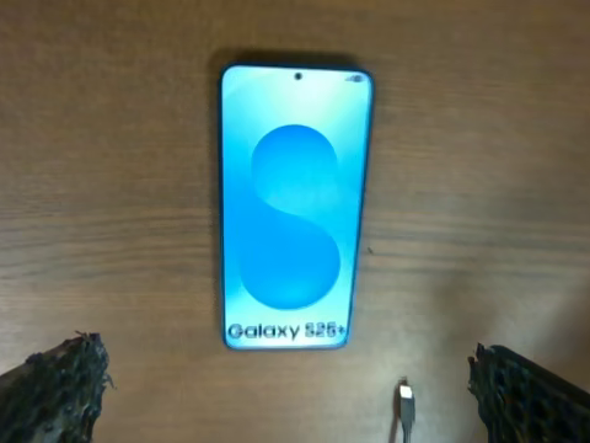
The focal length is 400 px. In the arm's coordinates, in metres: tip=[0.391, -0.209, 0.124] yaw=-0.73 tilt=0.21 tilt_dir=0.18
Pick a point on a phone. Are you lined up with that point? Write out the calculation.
Phone: pixel (295, 110)
Where the gripper would land: (266, 220)
Error right in the image ≈ 0.015 m
Error up in the image ≈ 0.057 m
Image right, in the arm's axes = (cos(yaw), sin(yaw)) = (cos(-0.73), sin(-0.73)) = (0.745, -0.667)
Image up, in the arm's axes = (-sin(yaw), cos(yaw)) = (0.667, 0.745)
Move = error right · image right + error up · image up = 0.015 · (0.745, -0.667) + 0.057 · (0.667, 0.745) = (0.049, 0.032) m
Goal = tip + move = (0.391, -0.209) + (0.049, 0.032) = (0.440, -0.177) m
Distance to move = √(0.049² + 0.032²) = 0.059 m
Lined up (within 0.02 m)? 0.059 ≥ 0.02, so no
